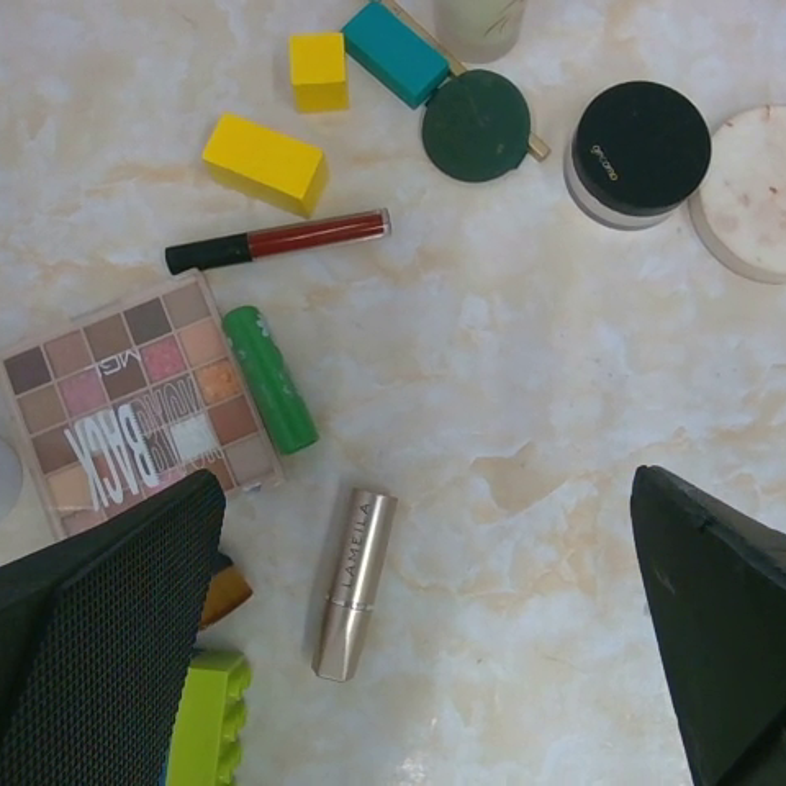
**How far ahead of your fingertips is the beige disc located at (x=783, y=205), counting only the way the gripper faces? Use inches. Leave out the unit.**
7.9

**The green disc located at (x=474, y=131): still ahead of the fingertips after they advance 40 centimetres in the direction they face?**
Nope

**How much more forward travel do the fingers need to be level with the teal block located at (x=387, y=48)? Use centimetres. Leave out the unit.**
26.1

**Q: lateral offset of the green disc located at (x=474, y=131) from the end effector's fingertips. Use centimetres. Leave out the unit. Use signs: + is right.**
2.2

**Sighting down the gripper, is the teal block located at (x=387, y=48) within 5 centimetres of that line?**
Yep

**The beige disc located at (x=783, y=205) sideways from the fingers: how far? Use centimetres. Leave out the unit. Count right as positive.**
16.9

